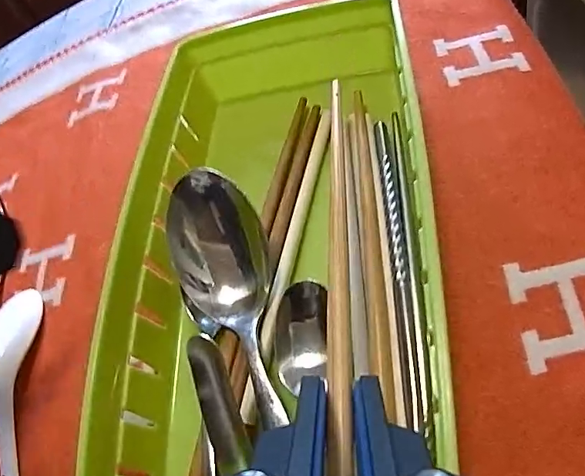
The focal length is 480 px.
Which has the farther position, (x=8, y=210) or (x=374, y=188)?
(x=8, y=210)

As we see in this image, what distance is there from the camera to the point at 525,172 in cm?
18.6

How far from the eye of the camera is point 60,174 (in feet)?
0.958

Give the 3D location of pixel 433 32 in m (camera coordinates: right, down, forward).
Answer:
(0.080, -0.123, 0.251)

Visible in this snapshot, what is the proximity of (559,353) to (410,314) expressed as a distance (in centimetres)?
5.7

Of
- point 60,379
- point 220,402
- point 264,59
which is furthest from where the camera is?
point 264,59

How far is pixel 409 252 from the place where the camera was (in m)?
0.171

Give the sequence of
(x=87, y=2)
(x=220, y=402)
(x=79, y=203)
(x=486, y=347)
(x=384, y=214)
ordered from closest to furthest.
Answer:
1. (x=220, y=402)
2. (x=486, y=347)
3. (x=384, y=214)
4. (x=79, y=203)
5. (x=87, y=2)

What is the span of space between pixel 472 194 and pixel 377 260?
5.5 centimetres

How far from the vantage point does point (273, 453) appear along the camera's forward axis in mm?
91

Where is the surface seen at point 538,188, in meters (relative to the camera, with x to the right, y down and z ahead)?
(0.103, -0.022, 0.180)

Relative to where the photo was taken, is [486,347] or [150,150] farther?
[150,150]

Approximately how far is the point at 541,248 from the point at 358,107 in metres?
0.108

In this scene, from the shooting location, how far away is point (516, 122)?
0.201 m

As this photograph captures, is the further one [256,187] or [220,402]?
[256,187]

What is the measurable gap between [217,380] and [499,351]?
0.098 m

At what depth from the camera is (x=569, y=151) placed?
0.184 m

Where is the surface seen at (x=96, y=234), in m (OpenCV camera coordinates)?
(-0.110, -0.003, 0.248)

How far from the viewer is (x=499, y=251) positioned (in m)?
0.172

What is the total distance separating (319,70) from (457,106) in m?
0.077

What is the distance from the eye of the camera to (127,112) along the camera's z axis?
301mm

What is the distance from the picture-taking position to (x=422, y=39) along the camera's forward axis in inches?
9.82
